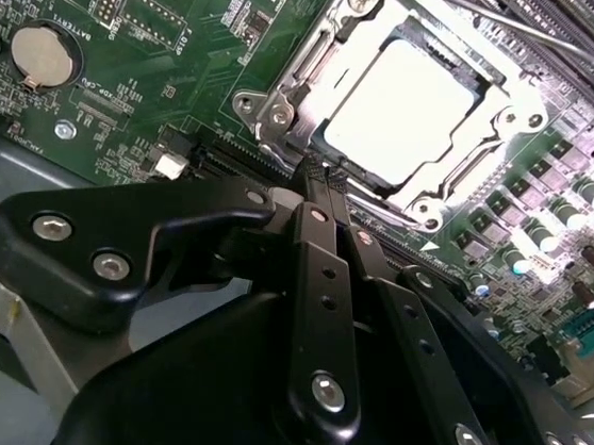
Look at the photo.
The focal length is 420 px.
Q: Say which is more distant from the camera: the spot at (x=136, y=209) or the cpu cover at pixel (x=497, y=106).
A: Between the cpu cover at pixel (x=497, y=106) and the spot at (x=136, y=209), the one that lies farther from the camera is the cpu cover at pixel (x=497, y=106).
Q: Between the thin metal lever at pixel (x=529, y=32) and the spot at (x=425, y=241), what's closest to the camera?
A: Weighing the thin metal lever at pixel (x=529, y=32) against the spot at (x=425, y=241) for camera distance, the nearer is the thin metal lever at pixel (x=529, y=32).
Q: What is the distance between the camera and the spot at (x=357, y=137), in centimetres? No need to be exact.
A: The spot at (x=357, y=137) has a depth from the camera of 15 centimetres.
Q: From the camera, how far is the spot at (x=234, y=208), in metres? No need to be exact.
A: The spot at (x=234, y=208) lies at roughly 0.10 metres from the camera.
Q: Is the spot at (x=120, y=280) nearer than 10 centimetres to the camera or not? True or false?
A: true
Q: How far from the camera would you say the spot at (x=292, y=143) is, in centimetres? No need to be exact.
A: From where the picture was taken, the spot at (x=292, y=143) is about 16 centimetres away.
